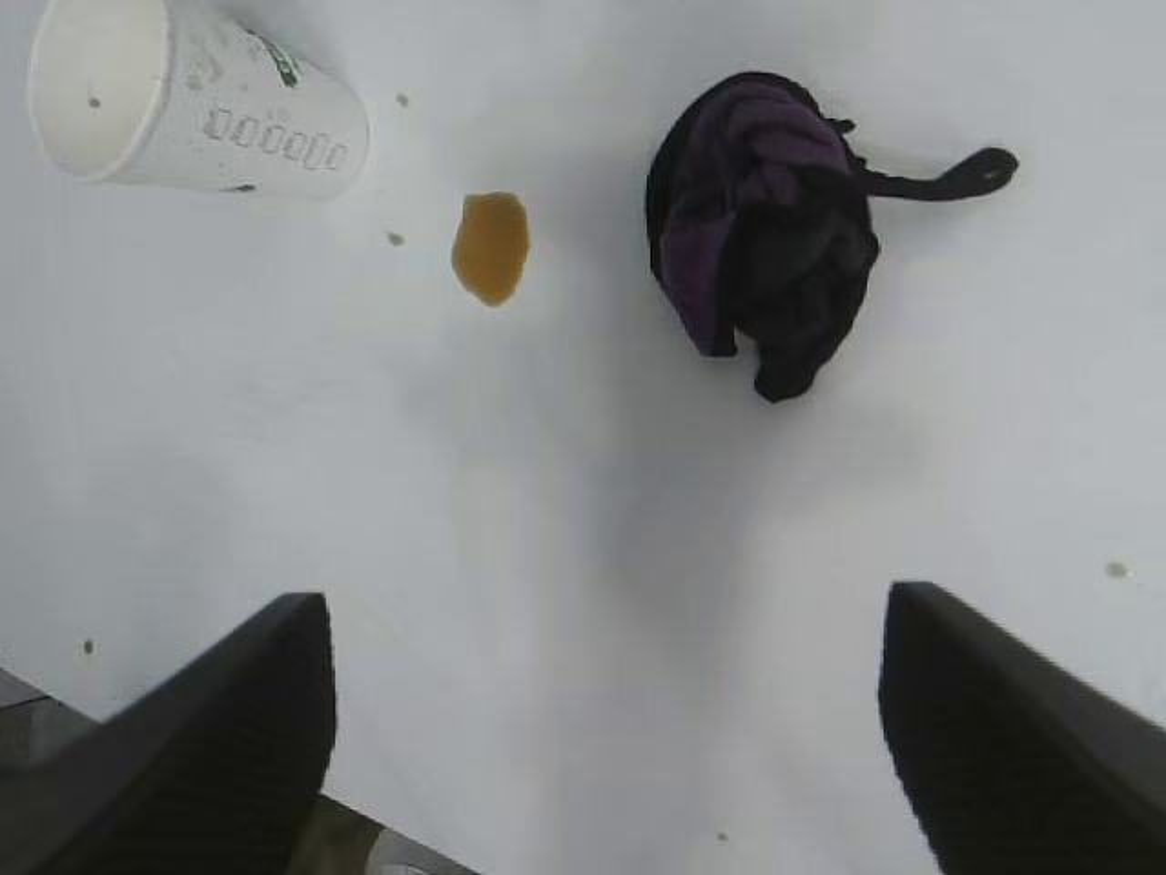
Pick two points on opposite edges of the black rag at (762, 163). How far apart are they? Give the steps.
Physical size ≈ 8.2 cm
Edge pixels: (696, 99), (871, 269)
Size in the image = √((871 - 696)² + (269 - 99)²) = 244 px
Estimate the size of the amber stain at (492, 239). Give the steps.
Physical size ≈ 4.5 cm
Edge pixels: (478, 298), (504, 193)
Size in the image = √((504 - 478)² + (298 - 193)²) = 108 px
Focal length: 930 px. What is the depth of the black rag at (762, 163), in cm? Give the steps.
Distance = focal length · physical size / size in the image = 930 · 8.2 / 244 = 31.3 cm
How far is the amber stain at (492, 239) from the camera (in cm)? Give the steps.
Distance = focal length · physical size / size in the image = 930 · 4.5 / 108 = 38.8 cm
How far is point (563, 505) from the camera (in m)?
0.378
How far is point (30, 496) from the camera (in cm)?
54.3
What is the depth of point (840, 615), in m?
0.324
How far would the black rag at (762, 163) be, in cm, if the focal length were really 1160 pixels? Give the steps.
Distance = focal length · physical size / size in the image = 1160 · 8.2 / 244 = 39.0 cm
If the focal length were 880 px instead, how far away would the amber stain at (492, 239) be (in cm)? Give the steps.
Distance = focal length · physical size / size in the image = 880 · 4.5 / 108 = 36.7 cm
